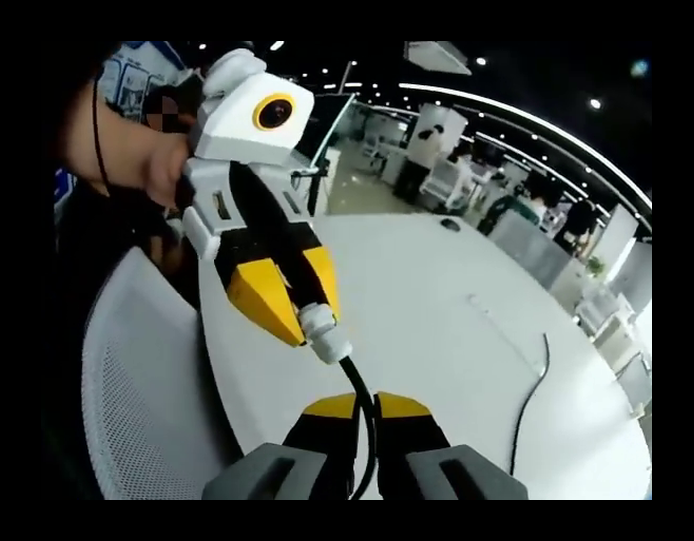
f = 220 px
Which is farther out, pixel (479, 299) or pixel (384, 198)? Pixel (384, 198)
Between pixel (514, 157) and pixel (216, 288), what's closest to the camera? Pixel (216, 288)
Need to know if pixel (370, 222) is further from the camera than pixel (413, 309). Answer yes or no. Yes
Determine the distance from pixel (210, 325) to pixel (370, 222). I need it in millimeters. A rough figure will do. 577 mm
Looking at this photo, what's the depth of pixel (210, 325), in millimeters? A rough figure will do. 313 mm
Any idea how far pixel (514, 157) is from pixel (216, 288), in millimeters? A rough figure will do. 6275 mm
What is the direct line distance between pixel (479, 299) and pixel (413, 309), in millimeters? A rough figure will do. 248 mm
